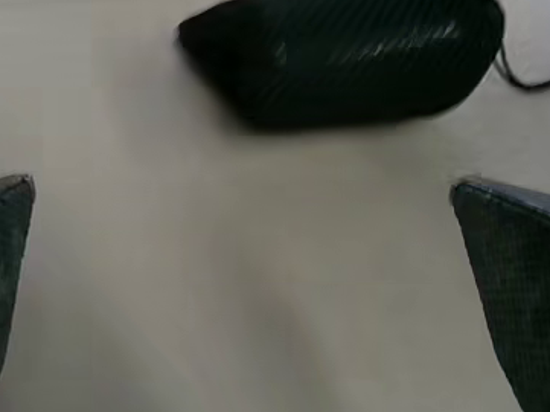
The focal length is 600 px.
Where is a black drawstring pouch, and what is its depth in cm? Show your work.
Position in the image: (387, 41)
Edges: (212, 85), (501, 15)
Apparent size = √((501 − 212)² + (85 − 15)²) = 297 px
True size ≈ 11.5 cm
Depth = focal length × true size ÷ apparent size = 600 × 11.5 ÷ 297 = 23.2 cm
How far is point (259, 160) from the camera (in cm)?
20.5
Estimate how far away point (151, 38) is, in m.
0.244
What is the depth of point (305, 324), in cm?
15.7
